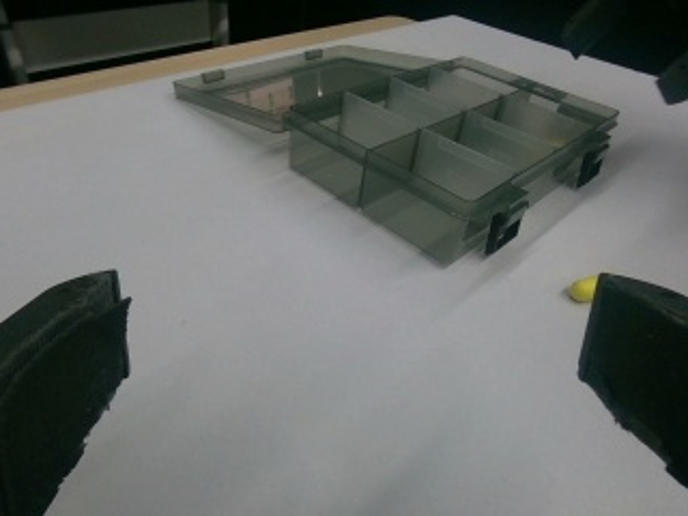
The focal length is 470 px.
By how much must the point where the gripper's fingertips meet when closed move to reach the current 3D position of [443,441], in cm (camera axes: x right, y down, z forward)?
(3.5, 6.1, 6.1)

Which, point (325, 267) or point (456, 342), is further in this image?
point (325, 267)

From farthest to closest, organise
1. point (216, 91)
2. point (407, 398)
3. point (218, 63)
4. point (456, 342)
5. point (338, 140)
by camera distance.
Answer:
point (218, 63) → point (216, 91) → point (338, 140) → point (456, 342) → point (407, 398)

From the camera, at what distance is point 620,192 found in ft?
1.097

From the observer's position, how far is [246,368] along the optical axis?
18.8 cm

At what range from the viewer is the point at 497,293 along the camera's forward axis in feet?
0.789

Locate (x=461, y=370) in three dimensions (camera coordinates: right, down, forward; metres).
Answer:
(0.049, 0.048, 0.201)

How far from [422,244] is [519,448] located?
0.113m

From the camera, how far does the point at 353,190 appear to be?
0.277 metres

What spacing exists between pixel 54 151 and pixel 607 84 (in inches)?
20.52

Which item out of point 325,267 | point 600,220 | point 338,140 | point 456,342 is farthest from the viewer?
point 600,220

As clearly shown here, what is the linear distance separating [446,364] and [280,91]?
0.285 metres

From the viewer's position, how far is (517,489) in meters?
0.166

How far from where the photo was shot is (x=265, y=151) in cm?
32.0

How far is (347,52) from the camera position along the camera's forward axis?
1.586ft

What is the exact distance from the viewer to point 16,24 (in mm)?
1179

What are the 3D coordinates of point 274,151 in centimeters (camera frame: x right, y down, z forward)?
(-4.9, -7.4, 32.2)

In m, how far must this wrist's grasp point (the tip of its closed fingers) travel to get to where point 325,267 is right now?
0.126

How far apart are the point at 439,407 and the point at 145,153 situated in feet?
0.795

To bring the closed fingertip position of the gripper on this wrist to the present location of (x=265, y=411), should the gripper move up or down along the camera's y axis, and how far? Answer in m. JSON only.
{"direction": "down", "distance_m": 0.051}

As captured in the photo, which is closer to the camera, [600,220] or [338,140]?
[338,140]

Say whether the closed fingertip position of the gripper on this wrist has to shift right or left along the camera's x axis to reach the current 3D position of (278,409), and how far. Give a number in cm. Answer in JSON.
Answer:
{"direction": "left", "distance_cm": 2.7}

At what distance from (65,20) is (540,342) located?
1462mm

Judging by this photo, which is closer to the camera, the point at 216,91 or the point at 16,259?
the point at 16,259

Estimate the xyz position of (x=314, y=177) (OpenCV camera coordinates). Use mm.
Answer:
(-19, -51, 295)

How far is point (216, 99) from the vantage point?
1.124 ft

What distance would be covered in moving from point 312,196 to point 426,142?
7.4 cm
